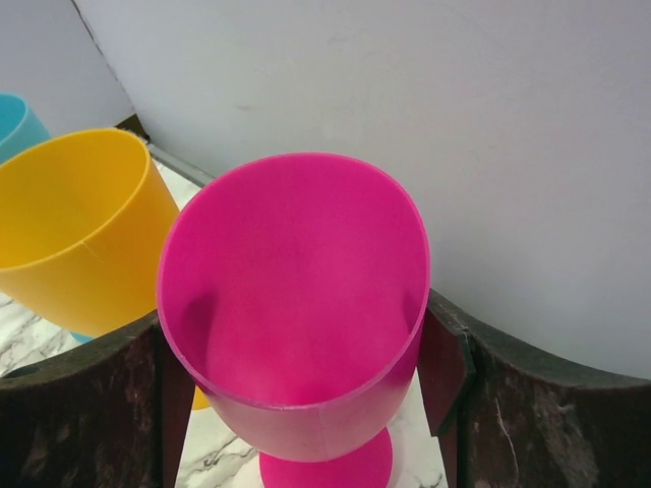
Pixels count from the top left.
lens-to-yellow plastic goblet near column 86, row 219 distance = 20.2 cm
